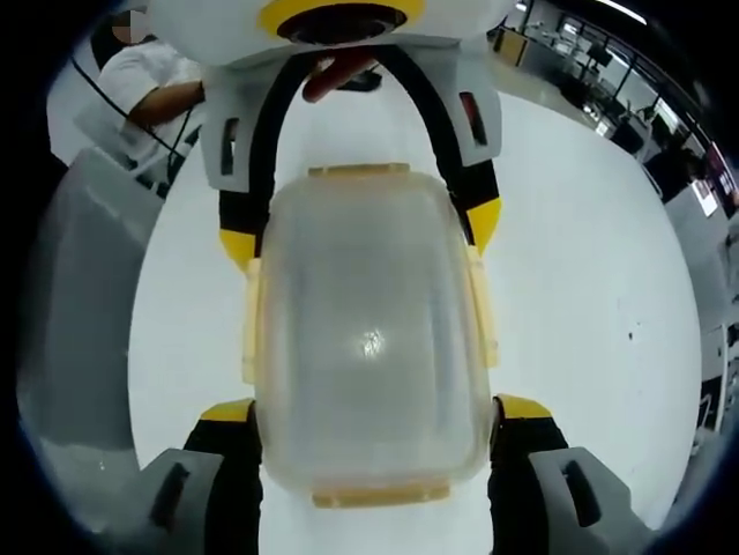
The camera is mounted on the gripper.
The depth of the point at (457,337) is 141 millimetres.
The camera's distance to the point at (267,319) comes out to 139 millimetres.
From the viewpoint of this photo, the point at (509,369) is 166 millimetres away.
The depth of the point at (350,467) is 108 millimetres.
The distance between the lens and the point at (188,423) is 142 millimetres.
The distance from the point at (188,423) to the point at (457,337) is 233 millimetres.
